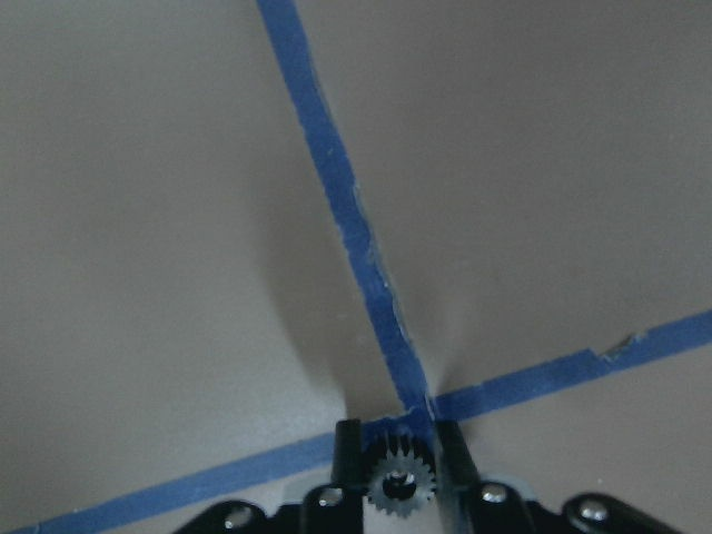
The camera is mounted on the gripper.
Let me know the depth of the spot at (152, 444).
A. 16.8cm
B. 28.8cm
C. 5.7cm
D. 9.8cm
A
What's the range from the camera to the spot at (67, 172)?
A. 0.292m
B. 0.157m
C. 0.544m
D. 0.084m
B
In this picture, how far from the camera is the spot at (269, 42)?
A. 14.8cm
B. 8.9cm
A
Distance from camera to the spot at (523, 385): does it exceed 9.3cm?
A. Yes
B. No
A
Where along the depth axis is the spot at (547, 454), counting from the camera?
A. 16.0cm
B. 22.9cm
A
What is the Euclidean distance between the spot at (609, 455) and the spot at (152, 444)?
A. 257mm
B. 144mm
B
